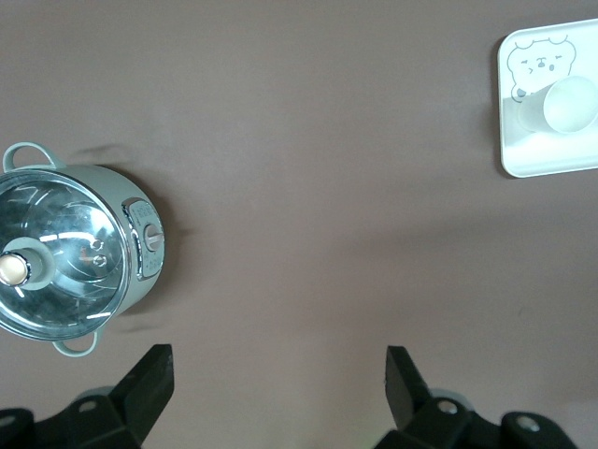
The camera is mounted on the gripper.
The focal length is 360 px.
Judging from the image, how far is the point at (195, 344) from the point at (410, 311)?
A. 38.7 cm
B. 60.0 cm
A
For the log: distance between the point at (59, 108) and the point at (279, 416)?
A. 65.7 cm
B. 40.0 cm
A
What is the distance between the camera and the point at (192, 388)?
A. 126.1 cm
B. 66.8 cm
B
If you stretched a string from the point at (301, 212) straight to the point at (192, 388), how long would it be?
A. 4.8 cm
B. 9.6 cm
C. 19.3 cm
D. 38.5 cm
D
From where this photo was taken, how far away is the point at (195, 344)?
A. 65.2 cm
B. 119.5 cm
A
